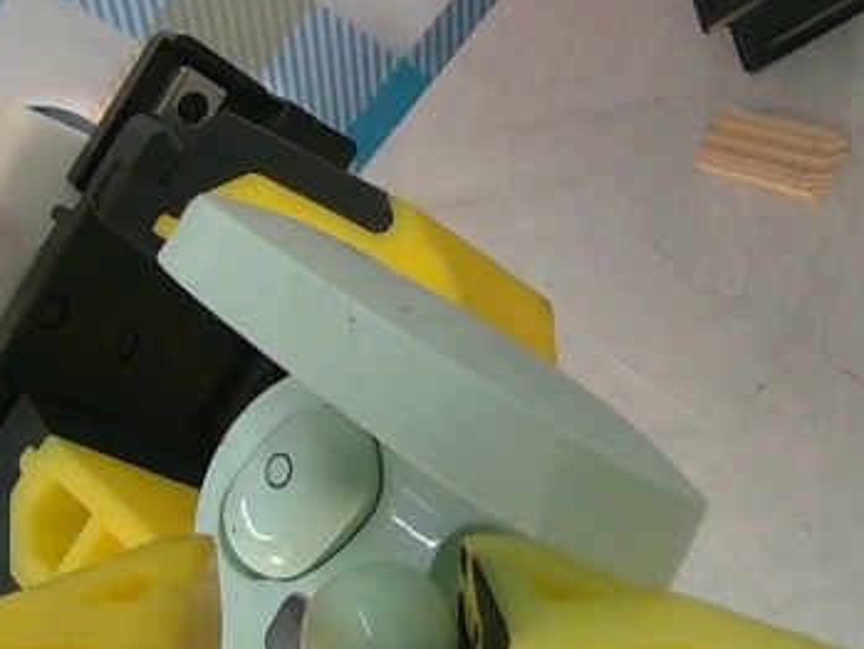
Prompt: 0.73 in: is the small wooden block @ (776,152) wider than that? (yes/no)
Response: Yes

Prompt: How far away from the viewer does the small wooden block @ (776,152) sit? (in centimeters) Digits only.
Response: 42.6

